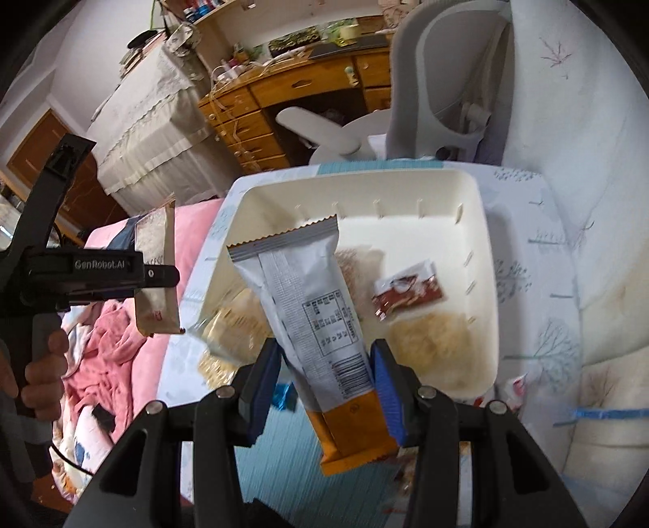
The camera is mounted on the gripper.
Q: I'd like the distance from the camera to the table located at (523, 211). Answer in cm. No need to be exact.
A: about 28 cm
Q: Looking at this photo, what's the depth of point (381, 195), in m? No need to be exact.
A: about 0.31 m
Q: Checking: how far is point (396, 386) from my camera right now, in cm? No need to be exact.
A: about 8 cm
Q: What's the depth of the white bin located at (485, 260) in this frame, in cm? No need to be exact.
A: about 21 cm
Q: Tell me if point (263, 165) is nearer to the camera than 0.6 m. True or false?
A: false
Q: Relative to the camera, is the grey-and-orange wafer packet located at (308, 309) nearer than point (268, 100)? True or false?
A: true
